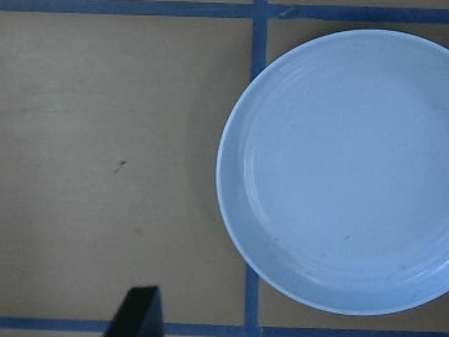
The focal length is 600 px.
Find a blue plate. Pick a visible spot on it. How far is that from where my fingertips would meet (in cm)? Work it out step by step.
Where the fingertips would meet: pixel (340, 296), depth ≈ 16.0 cm
Blue plate: pixel (367, 160), depth ≈ 42.1 cm
Ahead = object depth − fingertip depth = 42.1 − 16.0 = 26.1 cm
Right of the fingertips ≈ 3.7 cm
Down from the fingertips ≈ -0.1 cm
Distance = √(ahead² + right² + down²) = √(26.1² + 3.7² + (-0.1)²) = 26.4 cm
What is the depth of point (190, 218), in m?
0.436
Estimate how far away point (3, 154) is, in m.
0.426
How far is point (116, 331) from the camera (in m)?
0.123
